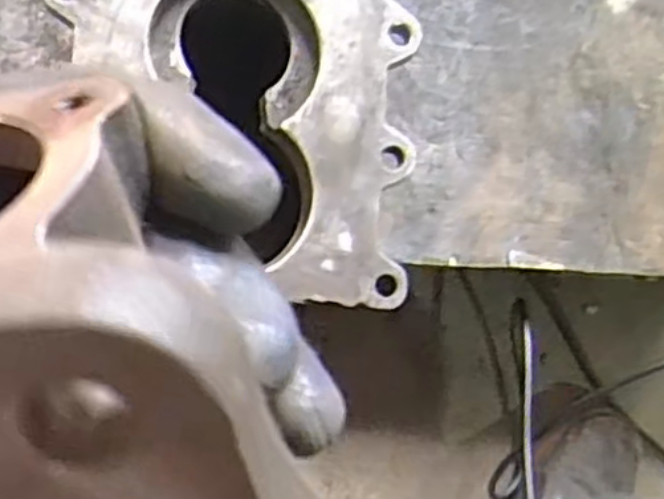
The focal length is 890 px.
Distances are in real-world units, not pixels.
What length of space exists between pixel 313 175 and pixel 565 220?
0.911 feet

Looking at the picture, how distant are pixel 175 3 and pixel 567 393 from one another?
512 mm

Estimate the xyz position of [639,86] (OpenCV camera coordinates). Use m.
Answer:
(0.253, -0.133, 0.731)

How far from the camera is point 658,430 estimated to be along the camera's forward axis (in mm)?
875

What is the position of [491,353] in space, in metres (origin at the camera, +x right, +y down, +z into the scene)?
(0.148, 0.097, 0.813)

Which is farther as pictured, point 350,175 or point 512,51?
point 512,51

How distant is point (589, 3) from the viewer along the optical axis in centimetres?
73.0

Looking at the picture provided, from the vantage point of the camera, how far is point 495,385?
2.651 ft

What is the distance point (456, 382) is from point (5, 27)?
1.543 feet

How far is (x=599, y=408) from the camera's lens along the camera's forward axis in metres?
0.803

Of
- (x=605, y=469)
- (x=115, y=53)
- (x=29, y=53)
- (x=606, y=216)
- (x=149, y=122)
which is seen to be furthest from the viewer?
(x=605, y=469)

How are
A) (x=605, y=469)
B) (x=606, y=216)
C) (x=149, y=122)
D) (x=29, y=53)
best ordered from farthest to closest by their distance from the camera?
1. (x=605, y=469)
2. (x=606, y=216)
3. (x=29, y=53)
4. (x=149, y=122)

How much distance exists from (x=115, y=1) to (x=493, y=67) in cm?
32.4

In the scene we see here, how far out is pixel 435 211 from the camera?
2.196 feet

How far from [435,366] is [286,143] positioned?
1.215 feet

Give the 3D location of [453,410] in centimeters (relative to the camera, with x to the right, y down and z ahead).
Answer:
(11.3, 14.9, 80.6)

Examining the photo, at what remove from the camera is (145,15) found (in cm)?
49.6

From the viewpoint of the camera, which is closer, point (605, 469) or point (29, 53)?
point (29, 53)

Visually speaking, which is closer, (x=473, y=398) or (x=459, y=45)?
(x=459, y=45)

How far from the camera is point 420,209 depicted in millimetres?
671

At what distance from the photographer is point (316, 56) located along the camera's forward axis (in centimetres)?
51.6

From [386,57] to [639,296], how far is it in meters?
0.500

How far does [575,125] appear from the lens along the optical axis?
0.709 meters
